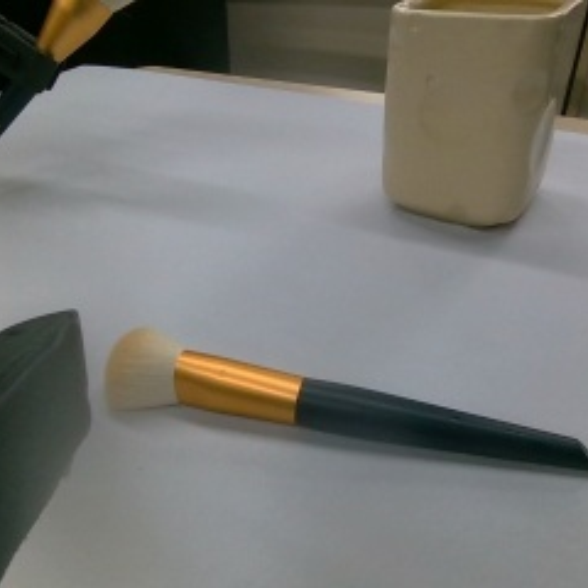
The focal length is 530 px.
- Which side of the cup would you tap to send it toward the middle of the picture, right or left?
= right
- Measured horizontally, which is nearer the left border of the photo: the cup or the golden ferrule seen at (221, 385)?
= the golden ferrule
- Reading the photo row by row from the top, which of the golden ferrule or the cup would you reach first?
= the cup
